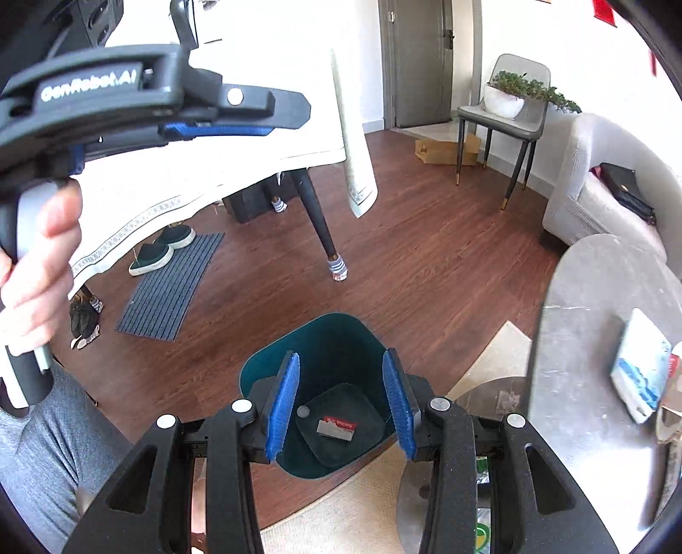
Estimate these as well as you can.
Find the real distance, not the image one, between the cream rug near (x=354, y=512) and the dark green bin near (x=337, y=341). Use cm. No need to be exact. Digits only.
40

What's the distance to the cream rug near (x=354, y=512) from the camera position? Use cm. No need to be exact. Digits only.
42

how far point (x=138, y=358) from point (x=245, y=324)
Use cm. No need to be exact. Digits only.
45

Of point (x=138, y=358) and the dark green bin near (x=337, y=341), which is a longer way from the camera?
point (x=138, y=358)

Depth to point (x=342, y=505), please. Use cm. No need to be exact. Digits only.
43

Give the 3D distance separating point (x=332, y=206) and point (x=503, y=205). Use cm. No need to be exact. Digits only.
85

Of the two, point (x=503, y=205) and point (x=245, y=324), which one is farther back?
point (x=503, y=205)

